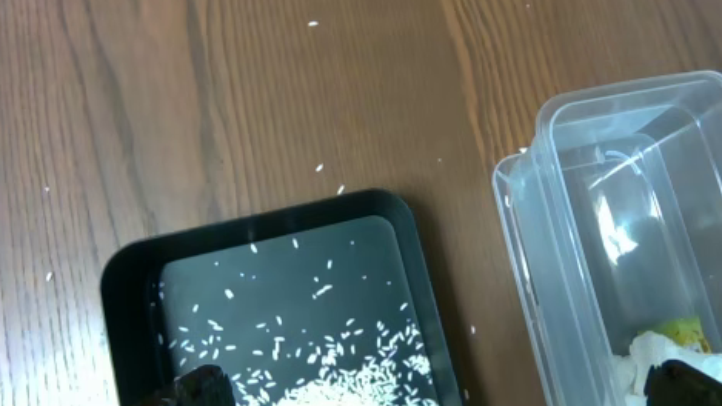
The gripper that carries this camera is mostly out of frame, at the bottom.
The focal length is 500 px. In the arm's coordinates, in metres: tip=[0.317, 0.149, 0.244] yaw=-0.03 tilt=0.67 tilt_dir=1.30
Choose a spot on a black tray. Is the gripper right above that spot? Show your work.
Black tray: at (171, 274)
Spot straight below the gripper: (363, 334)
Error right in the image ≈ -0.125 m
Error up in the image ≈ 0.037 m
Image right, in the arm's axes = (cos(yaw), sin(yaw)) = (cos(-0.03), sin(-0.03)) = (1.000, -0.030)
Image up, in the arm's axes = (-sin(yaw), cos(yaw)) = (0.030, 1.000)
Move = error right × image right + error up × image up = -0.125 × (1.000, -0.030) + 0.037 × (0.030, 1.000) = (-0.124, 0.041) m
Goal = tip + move = (0.317, 0.149) + (-0.124, 0.041) = (0.193, 0.190) m
Distance to move = √((-0.124)² + 0.041²) = 0.131 m
Lined up (within 0.02 m)? 0.131 ≥ 0.02, so no
